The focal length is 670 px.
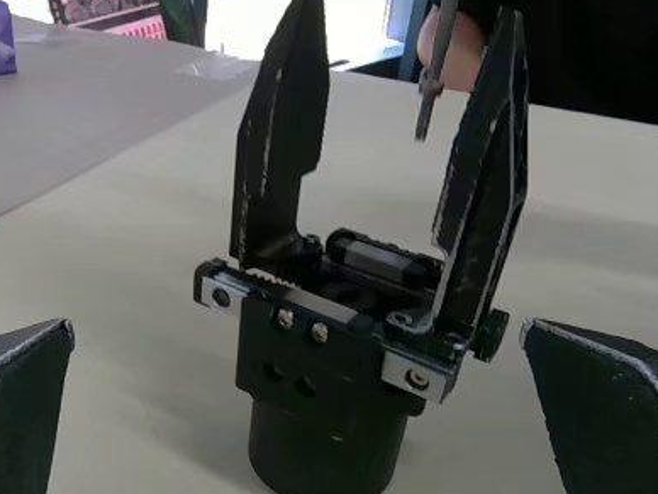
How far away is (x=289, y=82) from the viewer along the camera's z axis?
0.508 ft

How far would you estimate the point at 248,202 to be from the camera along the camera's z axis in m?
0.165

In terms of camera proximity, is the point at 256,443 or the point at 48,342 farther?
the point at 256,443

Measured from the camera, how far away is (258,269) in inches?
6.82

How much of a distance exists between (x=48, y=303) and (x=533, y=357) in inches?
8.37

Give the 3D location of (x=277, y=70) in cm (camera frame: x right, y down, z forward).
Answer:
(-1.2, -3.9, 15.2)

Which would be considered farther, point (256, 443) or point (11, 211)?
point (11, 211)

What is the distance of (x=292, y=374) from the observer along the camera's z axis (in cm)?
15.9

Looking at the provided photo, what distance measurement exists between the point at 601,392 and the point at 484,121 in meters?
0.061

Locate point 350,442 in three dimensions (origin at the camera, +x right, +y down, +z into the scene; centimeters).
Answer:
(0.5, 5.0, 16.9)

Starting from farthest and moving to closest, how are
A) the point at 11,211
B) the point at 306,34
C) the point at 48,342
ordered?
1. the point at 11,211
2. the point at 306,34
3. the point at 48,342

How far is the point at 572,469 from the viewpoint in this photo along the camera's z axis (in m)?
0.091

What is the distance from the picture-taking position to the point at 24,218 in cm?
32.6

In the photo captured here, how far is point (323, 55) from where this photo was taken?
16.2 centimetres

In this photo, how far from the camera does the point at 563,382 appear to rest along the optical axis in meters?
0.095

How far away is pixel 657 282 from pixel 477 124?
264 millimetres

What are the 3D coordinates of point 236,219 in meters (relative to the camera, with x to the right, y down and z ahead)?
(-0.024, -0.007, 0.171)

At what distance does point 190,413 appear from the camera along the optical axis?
0.212 metres

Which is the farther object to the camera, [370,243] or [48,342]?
[370,243]

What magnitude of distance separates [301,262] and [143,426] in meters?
0.078

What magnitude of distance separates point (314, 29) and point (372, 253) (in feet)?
0.196

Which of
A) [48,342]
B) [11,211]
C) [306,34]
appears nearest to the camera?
[48,342]
